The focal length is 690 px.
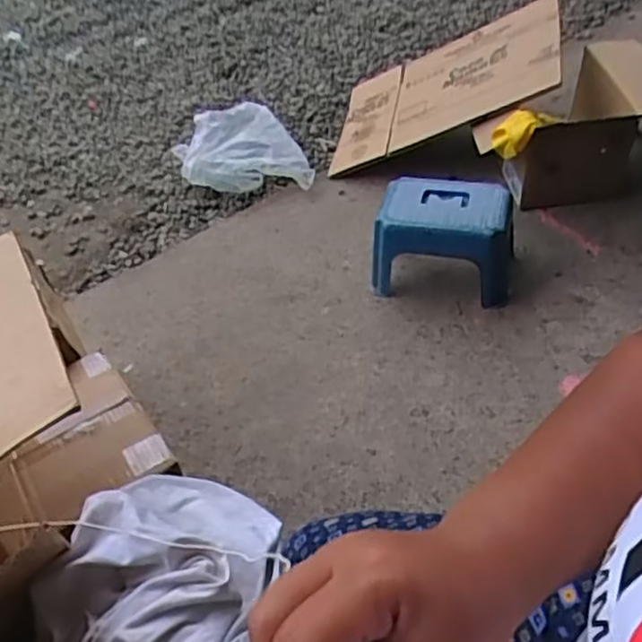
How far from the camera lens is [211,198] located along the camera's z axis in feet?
6.00

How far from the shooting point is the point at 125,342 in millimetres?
1499

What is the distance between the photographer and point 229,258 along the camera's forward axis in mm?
1638

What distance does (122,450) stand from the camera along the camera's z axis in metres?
0.94

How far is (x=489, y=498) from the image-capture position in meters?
0.31

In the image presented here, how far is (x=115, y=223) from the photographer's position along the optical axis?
180.7cm

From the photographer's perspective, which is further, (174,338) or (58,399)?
(174,338)

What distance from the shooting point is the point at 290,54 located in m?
2.32

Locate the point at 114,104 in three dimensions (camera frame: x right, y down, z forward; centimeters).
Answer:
(-65.6, -68.7, 217.9)

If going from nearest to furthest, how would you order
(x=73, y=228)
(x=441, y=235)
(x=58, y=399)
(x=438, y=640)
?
(x=438, y=640)
(x=58, y=399)
(x=441, y=235)
(x=73, y=228)

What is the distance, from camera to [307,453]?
1244mm

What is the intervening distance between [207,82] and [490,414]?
1483 millimetres

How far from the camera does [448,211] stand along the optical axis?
4.572ft

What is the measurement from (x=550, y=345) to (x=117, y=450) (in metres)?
0.86

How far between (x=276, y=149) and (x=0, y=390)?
1281 millimetres

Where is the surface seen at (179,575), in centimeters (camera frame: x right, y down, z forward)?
(-12.3, 22.1, 59.8)

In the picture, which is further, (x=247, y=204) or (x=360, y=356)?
(x=247, y=204)

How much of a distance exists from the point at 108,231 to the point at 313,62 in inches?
37.16

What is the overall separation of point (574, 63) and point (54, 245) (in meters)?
1.56

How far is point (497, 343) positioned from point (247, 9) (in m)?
1.85

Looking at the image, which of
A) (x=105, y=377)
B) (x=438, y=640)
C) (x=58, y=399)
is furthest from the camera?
(x=105, y=377)

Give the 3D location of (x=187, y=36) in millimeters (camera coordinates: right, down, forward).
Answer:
(-484, -1036, 2499)
